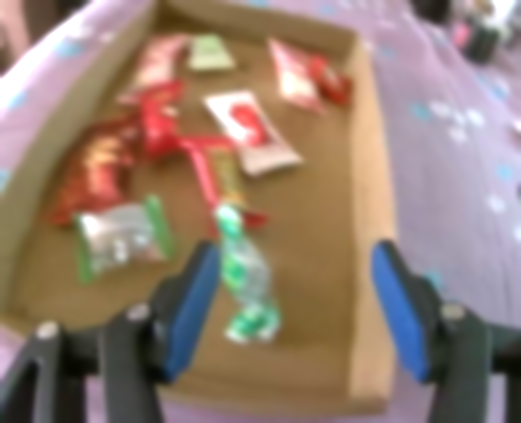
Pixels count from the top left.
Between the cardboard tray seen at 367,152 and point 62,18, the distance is 146.4 cm.
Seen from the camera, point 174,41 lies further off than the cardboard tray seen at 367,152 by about 4.1 cm.
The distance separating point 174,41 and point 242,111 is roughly 10.4 cm.
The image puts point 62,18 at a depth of 104.0 cm.
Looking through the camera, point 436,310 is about 7.6 cm away.
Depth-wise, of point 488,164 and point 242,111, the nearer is point 242,111.
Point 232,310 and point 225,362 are 2.9 cm apart.
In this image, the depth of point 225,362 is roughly 15.1 cm.
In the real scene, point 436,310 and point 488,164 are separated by 25.1 cm, point to point.
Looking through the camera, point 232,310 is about 16.5 cm away.
